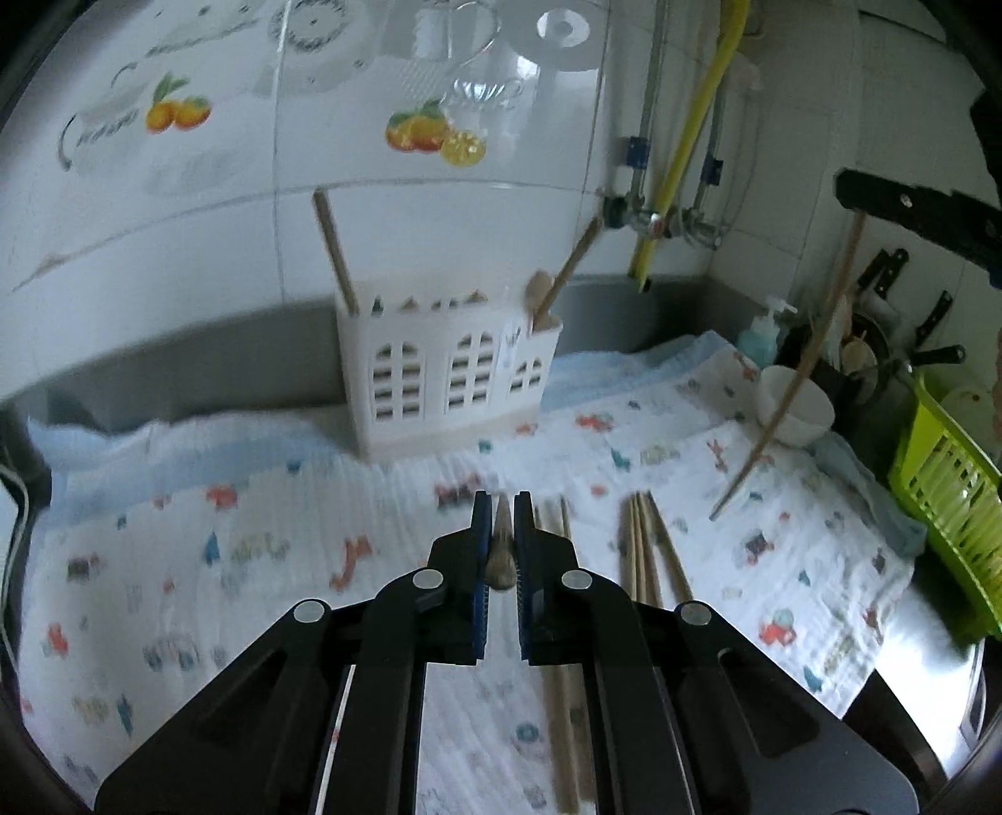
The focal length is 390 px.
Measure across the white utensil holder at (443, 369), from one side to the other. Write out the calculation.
Physical size ≈ 14.9 cm
Opposite edges: (444, 279), (464, 445)
Size in pixels = √((464 − 444)² + (445 − 279)²) = 167 px
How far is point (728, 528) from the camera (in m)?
0.30
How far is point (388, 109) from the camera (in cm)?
25.2
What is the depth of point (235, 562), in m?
0.22
